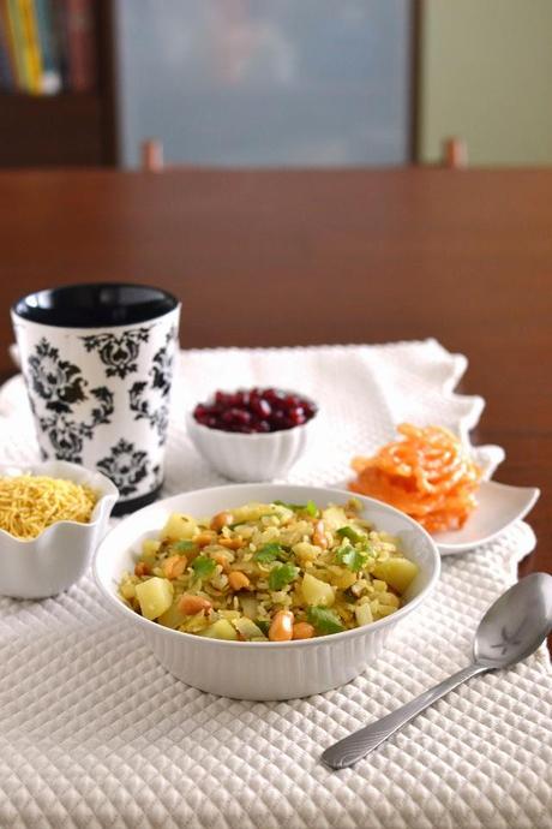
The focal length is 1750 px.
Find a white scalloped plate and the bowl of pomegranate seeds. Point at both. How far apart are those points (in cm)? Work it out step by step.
White scalloped plate: pixel (489, 517), depth ≈ 95.4 cm
Bowl of pomegranate seeds: pixel (252, 431), depth ≈ 101.8 cm
Gap in the image plane ≈ 13.8 cm
Depth gap = 101.8 - 95.4 = 6.4 cm
Total distance = √(gap in the image plane² + depth gap²) = √(13.8² + 6.4²) = 15.2 cm
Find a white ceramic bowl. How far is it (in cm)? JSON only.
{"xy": [250, 655], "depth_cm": 80.0}
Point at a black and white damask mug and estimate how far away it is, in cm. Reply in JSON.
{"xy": [101, 379], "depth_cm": 96.8}
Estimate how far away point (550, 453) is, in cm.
105.1
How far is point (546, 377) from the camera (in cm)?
116.7
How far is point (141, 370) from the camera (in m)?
0.974
